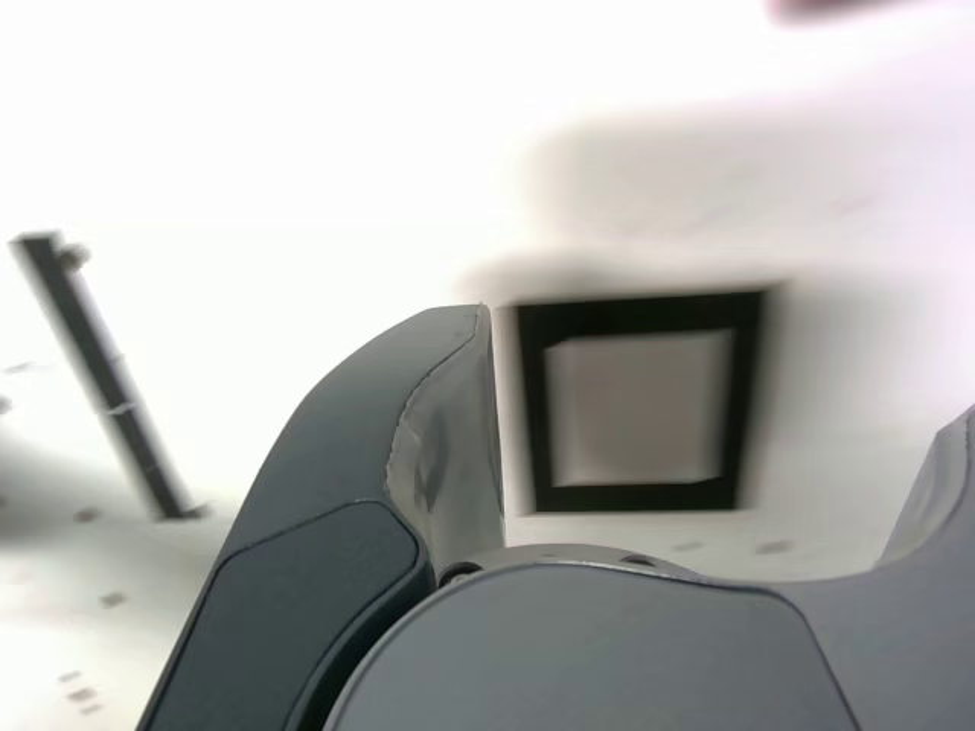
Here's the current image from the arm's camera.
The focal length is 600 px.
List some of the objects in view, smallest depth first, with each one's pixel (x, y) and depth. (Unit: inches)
- black square frame: [540, 326], 8.9 in
- black bar: [78, 319], 9.7 in

